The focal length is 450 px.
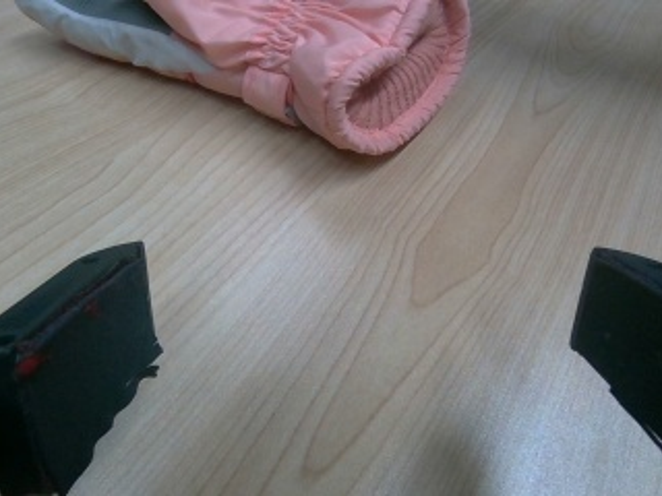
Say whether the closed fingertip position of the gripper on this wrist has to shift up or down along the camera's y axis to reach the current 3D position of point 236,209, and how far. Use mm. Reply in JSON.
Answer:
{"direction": "up", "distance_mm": 22}

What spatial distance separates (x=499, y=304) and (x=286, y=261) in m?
0.070

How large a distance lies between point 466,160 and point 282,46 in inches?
3.41

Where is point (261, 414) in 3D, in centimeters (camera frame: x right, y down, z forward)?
(-1.8, 4.4, 11.7)

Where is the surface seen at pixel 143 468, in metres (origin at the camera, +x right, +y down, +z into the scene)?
(-0.045, 0.053, 0.107)

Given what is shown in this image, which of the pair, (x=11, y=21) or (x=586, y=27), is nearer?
(x=11, y=21)

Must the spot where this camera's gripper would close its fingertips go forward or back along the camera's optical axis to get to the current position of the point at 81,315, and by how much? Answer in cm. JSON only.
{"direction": "back", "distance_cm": 4.6}

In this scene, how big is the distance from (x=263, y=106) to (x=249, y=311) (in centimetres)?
9.0

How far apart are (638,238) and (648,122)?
8.1 centimetres

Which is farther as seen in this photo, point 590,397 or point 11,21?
point 11,21

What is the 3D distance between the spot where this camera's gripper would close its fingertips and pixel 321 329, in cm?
2.8

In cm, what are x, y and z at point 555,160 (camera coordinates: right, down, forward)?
(9.4, -3.7, 19.0)

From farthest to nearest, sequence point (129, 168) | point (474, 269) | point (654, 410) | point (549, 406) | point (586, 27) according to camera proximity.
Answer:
point (586, 27) → point (129, 168) → point (474, 269) → point (549, 406) → point (654, 410)

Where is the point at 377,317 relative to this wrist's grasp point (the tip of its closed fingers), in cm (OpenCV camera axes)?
(0.7, 1.4, 2.4)

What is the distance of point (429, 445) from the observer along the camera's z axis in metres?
0.114

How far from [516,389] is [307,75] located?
120mm

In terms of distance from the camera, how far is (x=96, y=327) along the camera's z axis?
7.1 cm

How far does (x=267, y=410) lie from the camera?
0.386 ft

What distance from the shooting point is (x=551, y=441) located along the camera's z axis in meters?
0.116

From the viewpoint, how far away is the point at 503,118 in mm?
208

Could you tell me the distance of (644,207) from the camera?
0.573 feet

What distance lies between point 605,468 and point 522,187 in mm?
103

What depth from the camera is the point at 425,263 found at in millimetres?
152

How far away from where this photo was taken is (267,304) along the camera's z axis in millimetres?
138

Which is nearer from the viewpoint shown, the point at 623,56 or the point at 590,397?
the point at 590,397

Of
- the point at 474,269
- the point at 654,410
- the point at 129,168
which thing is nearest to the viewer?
the point at 654,410

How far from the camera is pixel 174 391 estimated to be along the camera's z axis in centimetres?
11.9
